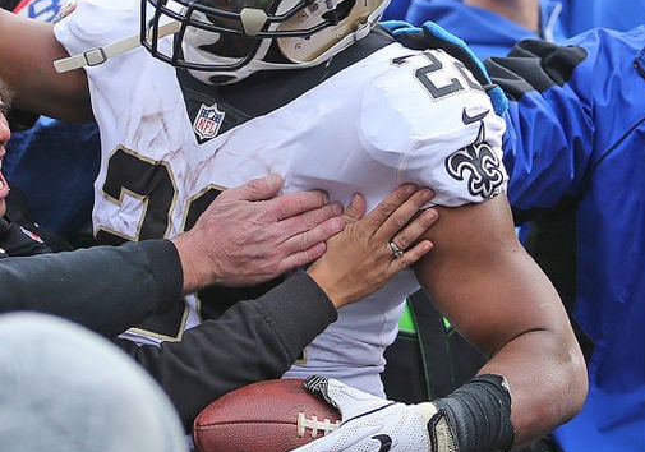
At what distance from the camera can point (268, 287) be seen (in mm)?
3043

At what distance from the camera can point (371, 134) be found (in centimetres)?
290

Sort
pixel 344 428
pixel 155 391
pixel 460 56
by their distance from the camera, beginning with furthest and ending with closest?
1. pixel 460 56
2. pixel 344 428
3. pixel 155 391

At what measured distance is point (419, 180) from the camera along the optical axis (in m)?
2.94

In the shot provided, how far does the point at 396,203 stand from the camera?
296cm

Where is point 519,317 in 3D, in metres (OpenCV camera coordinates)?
(0.38, 0.17, 2.99)

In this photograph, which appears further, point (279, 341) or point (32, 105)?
point (32, 105)

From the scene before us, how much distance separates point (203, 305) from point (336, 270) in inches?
11.6

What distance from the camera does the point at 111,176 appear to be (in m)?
3.22

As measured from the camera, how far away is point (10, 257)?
2.90 metres

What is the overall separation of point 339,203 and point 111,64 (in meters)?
0.61

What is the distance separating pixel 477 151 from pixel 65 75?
1.01 metres

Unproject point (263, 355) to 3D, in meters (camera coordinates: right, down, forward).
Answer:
(-0.11, 0.24, 2.83)

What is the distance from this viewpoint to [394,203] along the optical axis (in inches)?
116

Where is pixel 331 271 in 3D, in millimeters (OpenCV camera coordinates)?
(17, 86, 2937)

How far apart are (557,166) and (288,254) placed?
0.96 meters

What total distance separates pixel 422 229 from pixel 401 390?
670mm

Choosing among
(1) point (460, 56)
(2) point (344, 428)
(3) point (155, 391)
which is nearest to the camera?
(3) point (155, 391)

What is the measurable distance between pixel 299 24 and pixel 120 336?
0.71 m

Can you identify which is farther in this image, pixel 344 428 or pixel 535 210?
pixel 535 210

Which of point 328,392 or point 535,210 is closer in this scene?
point 328,392

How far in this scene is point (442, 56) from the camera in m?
3.05

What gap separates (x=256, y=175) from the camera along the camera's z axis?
120 inches
